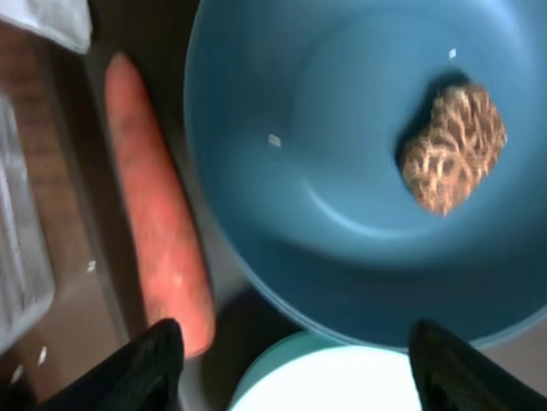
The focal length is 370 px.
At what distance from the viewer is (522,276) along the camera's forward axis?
0.170 metres

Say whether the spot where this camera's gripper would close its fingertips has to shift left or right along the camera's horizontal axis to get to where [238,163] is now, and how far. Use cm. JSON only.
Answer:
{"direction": "left", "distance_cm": 2.0}

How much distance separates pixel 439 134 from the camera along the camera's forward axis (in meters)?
0.168

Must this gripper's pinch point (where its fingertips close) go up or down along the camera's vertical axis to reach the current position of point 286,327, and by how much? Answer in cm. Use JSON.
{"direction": "down", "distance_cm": 3.0}

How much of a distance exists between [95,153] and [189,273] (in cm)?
7.1

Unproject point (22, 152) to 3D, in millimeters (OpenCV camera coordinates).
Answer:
(-114, -24, 174)

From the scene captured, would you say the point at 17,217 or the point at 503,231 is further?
the point at 503,231

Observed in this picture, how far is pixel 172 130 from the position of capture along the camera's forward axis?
0.177 metres

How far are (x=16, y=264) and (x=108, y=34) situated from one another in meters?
0.106

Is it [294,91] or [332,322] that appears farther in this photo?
[294,91]

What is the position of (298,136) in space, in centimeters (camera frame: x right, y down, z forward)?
(1.2, -3.4, 18.4)

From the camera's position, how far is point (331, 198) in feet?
0.621

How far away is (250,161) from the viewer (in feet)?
0.566

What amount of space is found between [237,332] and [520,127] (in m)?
0.187

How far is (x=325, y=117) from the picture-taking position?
18.5 cm

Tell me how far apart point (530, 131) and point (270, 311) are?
16.8cm

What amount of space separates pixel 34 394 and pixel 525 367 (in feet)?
0.889

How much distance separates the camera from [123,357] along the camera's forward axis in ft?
0.239

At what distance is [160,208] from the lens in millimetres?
161

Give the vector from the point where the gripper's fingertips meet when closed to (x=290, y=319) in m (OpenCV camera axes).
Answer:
(0.003, 0.026, 0.098)

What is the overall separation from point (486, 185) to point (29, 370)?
253 millimetres

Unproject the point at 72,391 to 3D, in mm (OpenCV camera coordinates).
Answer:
(-33, 30, 62)

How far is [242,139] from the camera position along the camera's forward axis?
167 mm

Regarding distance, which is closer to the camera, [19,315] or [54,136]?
[19,315]

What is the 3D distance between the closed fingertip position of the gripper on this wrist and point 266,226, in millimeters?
81
